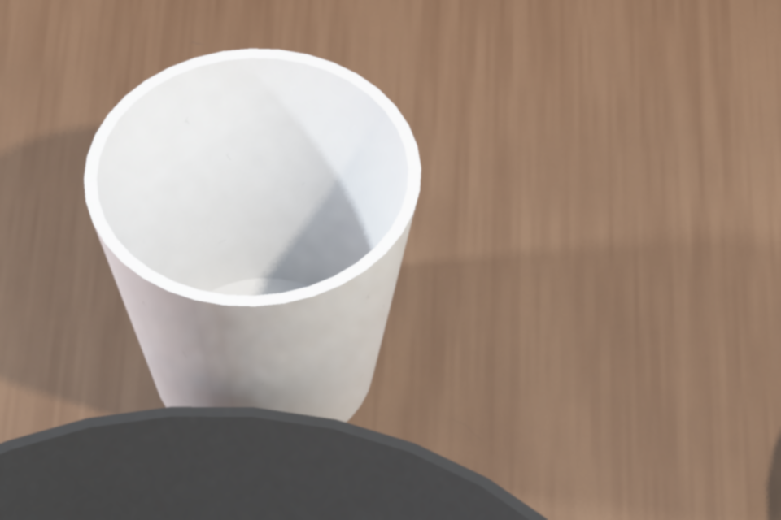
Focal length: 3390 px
Estimate how far from the lens the cup @ (256, 221) is. In centimetres, please. -> 91.2
Depth comparison between pixel (267, 301) and pixel (72, 129): which is farther? -> pixel (72, 129)
how far between the cup @ (256, 221) and pixel (686, 262)
In centimetres, please. -> 12.0
Tell me how far it is between pixel (291, 108) and pixel (515, 429). In centimetres, please. -> 10.4
Find the distance between pixel (686, 262) and the camera. In centimetres, please. -> 93.3
Find the distance between pixel (267, 301) and pixel (72, 129). In centimetres, please. -> 16.0
What's the range from the camera to pixel (244, 288) in centimetres? -> 92.3
